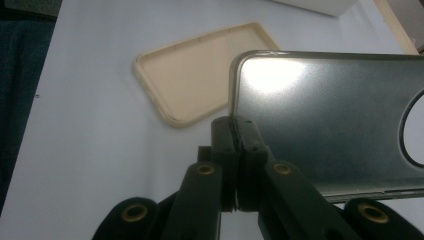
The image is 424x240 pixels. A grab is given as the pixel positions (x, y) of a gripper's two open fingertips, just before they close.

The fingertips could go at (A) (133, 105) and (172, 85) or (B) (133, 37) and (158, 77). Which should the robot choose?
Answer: A

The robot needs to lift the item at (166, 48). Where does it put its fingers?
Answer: [[191, 30], [206, 47]]

